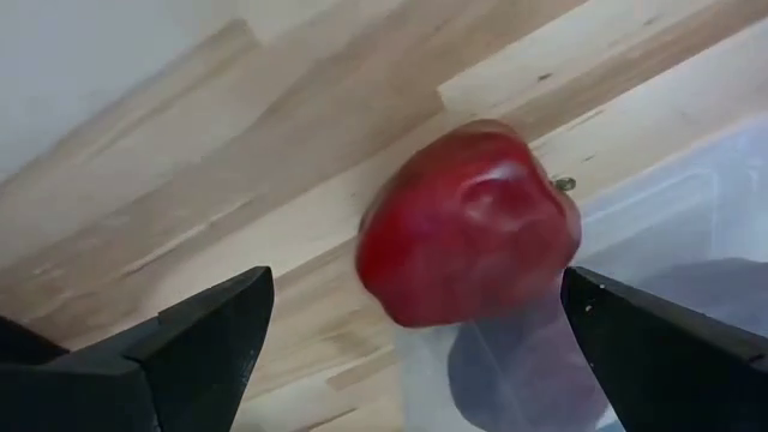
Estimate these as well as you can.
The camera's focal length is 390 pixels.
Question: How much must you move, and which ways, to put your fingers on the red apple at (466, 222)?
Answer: 0.015 m to the right, 0.012 m up, 0.018 m forward

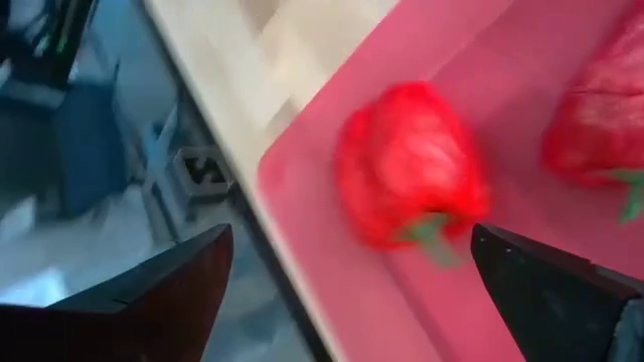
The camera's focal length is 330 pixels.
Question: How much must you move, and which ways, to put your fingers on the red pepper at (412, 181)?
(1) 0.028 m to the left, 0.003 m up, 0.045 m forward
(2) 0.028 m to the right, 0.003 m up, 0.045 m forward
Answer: 2

